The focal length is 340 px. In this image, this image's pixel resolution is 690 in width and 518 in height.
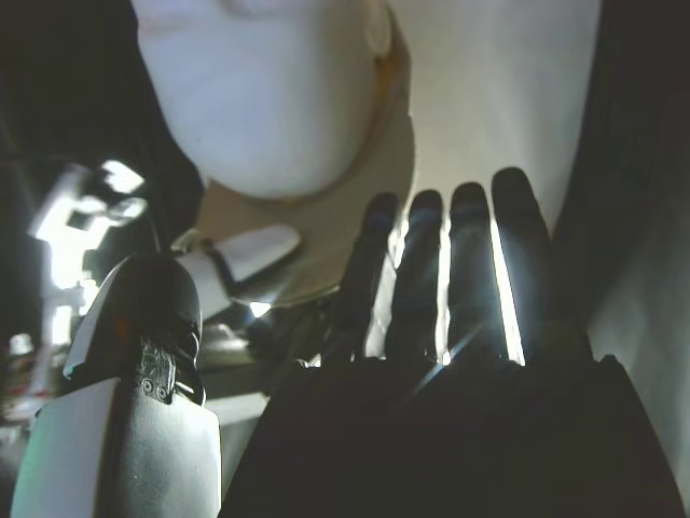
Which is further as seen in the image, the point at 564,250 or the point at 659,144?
the point at 564,250

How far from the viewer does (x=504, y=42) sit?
15.58 inches

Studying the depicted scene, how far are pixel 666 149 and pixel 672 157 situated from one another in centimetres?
1.2

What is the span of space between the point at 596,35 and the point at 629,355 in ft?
1.593

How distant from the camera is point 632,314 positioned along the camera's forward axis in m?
0.527

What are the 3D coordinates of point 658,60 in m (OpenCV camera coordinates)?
(0.336, -0.232, 0.370)

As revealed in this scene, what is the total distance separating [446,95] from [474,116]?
0.158ft

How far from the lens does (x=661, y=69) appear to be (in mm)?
374

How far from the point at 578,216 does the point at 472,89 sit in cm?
26.3

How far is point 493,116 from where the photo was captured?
45.6 cm

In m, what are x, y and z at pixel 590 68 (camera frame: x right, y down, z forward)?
(0.271, -0.235, 0.397)

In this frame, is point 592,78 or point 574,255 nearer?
point 592,78

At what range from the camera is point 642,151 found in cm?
42.8

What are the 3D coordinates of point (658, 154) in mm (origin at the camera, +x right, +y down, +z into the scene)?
(374, -138, 419)

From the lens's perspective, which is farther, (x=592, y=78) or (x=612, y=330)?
(x=612, y=330)

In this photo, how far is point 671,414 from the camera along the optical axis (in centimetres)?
49.3

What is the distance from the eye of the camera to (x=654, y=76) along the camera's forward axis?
37.9 cm

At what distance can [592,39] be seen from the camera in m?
0.377

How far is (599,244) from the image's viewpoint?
530 mm

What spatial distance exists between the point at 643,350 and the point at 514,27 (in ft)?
1.678

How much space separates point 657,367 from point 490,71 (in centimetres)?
50.4
